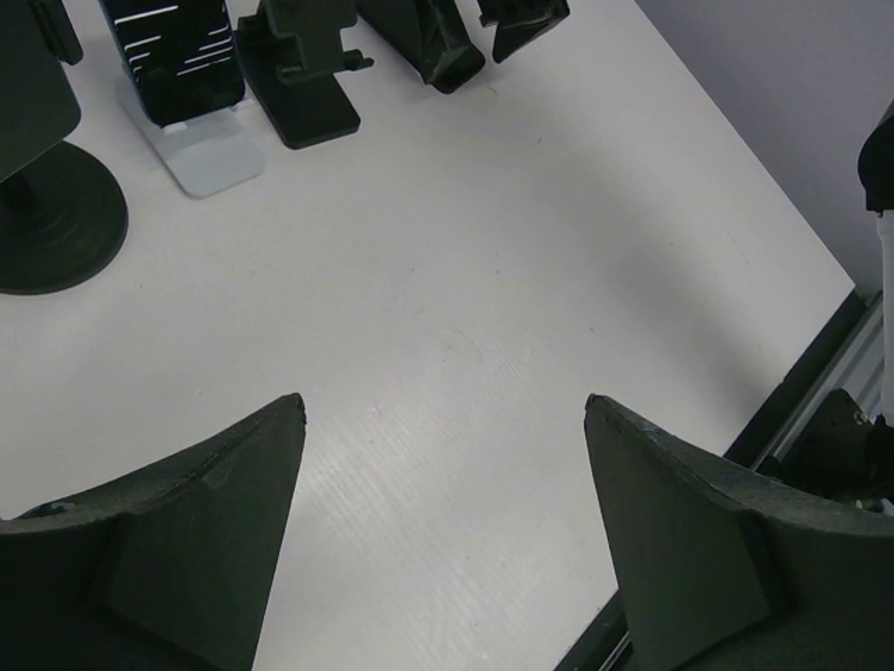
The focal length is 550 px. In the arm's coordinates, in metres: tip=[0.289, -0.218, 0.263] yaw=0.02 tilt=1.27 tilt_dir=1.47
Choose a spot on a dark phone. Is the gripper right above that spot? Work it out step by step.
Dark phone: pixel (175, 42)
Going straight down, the gripper lands at: (310, 492)
Error right in the image ~ -0.120 m
Error up in the image ~ 0.252 m
Image right, in the arm's axes = (cos(yaw), sin(yaw)) = (cos(0.02), sin(0.02)) = (1.000, 0.020)
Image up, in the arm's axes = (-sin(yaw), cos(yaw)) = (-0.020, 1.000)
Move = error right * image right + error up * image up = -0.120 * (1.000, 0.020) + 0.252 * (-0.020, 1.000) = (-0.125, 0.250) m
New position = tip + move = (0.289, -0.218) + (-0.125, 0.250) = (0.164, 0.032) m
Distance to move = sqrt((-0.125)**2 + 0.250**2) = 0.280 m
Lined up (within 0.02 m)? 0.280 >= 0.02, so no
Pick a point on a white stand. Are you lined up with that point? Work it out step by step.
White stand: pixel (210, 153)
Going straight down, the gripper lands at: (310, 492)
Error right in the image ~ -0.099 m
Error up in the image ~ 0.242 m
Image right, in the arm's axes = (cos(yaw), sin(yaw)) = (cos(0.02), sin(0.02)) = (1.000, 0.020)
Image up, in the arm's axes = (-sin(yaw), cos(yaw)) = (-0.020, 1.000)
Move = error right * image right + error up * image up = -0.099 * (1.000, 0.020) + 0.242 * (-0.020, 1.000) = (-0.104, 0.240) m
New position = tip + move = (0.289, -0.218) + (-0.104, 0.240) = (0.185, 0.022) m
Distance to move = sqrt((-0.104)**2 + 0.240**2) = 0.262 m
Lined up (within 0.02 m)? 0.262 >= 0.02, so no
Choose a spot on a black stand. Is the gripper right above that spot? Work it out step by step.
Black stand: pixel (294, 55)
Going straight down, the gripper lands at: (310, 492)
Error right in the image ~ -0.051 m
Error up in the image ~ 0.305 m
Image right, in the arm's axes = (cos(yaw), sin(yaw)) = (cos(0.02), sin(0.02)) = (1.000, 0.020)
Image up, in the arm's axes = (-sin(yaw), cos(yaw)) = (-0.020, 1.000)
Move = error right * image right + error up * image up = -0.051 * (1.000, 0.020) + 0.305 * (-0.020, 1.000) = (-0.057, 0.304) m
New position = tip + move = (0.289, -0.218) + (-0.057, 0.304) = (0.232, 0.086) m
Distance to move = sqrt((-0.057)**2 + 0.304**2) = 0.309 m
Lined up (within 0.02 m)? 0.309 >= 0.02, so no
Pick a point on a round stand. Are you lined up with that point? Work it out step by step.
Round stand: pixel (63, 208)
Going straight down, the gripper lands at: (310, 492)
Error right in the image ~ -0.176 m
Error up in the image ~ 0.168 m
Image right, in the arm's axes = (cos(yaw), sin(yaw)) = (cos(0.02), sin(0.02)) = (1.000, 0.020)
Image up, in the arm's axes = (-sin(yaw), cos(yaw)) = (-0.020, 1.000)
Move = error right * image right + error up * image up = -0.176 * (1.000, 0.020) + 0.168 * (-0.020, 1.000) = (-0.179, 0.164) m
New position = tip + move = (0.289, -0.218) + (-0.179, 0.164) = (0.110, -0.054) m
Distance to move = sqrt((-0.179)**2 + 0.164**2) = 0.243 m
Lined up (within 0.02 m)? 0.243 >= 0.02, so no
